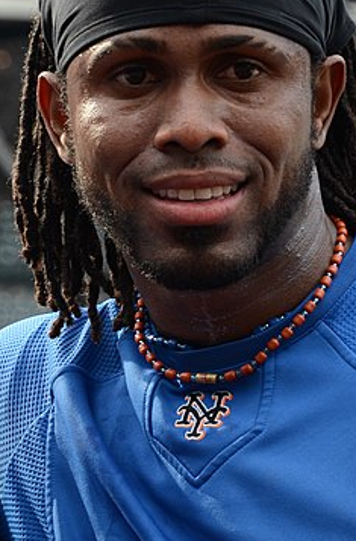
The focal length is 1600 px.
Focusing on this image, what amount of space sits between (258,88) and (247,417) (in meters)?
0.42

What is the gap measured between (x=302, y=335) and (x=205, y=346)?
14cm

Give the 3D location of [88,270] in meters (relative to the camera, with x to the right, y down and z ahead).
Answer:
(-0.14, 0.00, 2.42)

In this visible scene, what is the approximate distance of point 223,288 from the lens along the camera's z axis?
2.06 m

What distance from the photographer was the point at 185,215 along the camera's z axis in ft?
6.52

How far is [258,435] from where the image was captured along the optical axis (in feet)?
6.59

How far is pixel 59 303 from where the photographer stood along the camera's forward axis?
2.43 meters

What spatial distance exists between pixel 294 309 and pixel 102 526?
0.38 m

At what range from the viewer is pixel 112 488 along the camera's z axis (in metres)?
2.08

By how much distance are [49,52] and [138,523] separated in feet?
2.28

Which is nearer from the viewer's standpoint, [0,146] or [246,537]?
[246,537]

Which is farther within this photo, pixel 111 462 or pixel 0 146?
pixel 0 146

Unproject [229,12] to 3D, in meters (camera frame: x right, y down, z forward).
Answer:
(0.06, -0.31, 1.94)

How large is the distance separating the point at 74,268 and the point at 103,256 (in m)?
0.05

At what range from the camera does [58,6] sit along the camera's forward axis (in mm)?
2079

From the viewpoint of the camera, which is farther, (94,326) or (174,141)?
(94,326)

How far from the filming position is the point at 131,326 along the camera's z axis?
7.48ft

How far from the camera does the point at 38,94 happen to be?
2265 millimetres

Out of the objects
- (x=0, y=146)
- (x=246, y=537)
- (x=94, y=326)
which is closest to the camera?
(x=246, y=537)

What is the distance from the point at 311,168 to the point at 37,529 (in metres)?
0.62

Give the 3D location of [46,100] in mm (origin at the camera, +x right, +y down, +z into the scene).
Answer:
(-185, -238, 2247)

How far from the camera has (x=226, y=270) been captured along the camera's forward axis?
2.01 meters

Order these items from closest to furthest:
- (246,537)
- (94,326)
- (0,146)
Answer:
(246,537), (94,326), (0,146)
